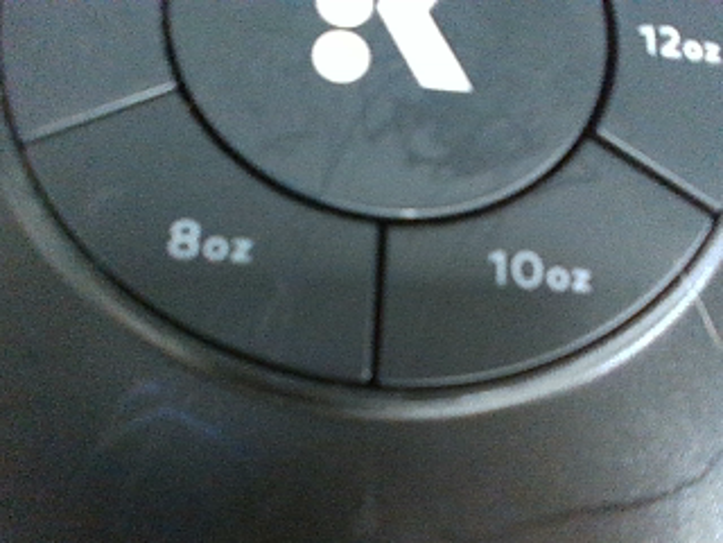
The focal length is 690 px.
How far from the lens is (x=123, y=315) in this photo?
0.170ft

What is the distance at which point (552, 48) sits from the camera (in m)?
0.063

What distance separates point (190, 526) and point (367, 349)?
0.018 metres

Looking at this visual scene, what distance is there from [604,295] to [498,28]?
0.026 meters

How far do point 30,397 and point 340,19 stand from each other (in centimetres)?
3.9

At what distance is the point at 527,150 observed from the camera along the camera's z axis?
0.197 feet

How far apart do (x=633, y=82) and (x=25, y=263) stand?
0.053 m

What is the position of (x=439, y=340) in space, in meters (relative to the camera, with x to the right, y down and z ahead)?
(0.005, 0.005, 0.054)

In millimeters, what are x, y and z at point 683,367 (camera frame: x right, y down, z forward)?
(25, 8, 57)

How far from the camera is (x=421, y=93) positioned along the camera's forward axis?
0.197 feet

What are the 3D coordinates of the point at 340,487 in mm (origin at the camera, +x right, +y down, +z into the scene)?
(-2, 16, 51)

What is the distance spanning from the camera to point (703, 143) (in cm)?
6.2

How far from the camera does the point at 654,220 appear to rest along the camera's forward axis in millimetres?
60

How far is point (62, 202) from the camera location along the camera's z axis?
54 mm

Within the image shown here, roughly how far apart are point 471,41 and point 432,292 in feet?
0.077

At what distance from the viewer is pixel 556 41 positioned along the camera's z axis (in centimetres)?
6.3

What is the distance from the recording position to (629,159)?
61 millimetres
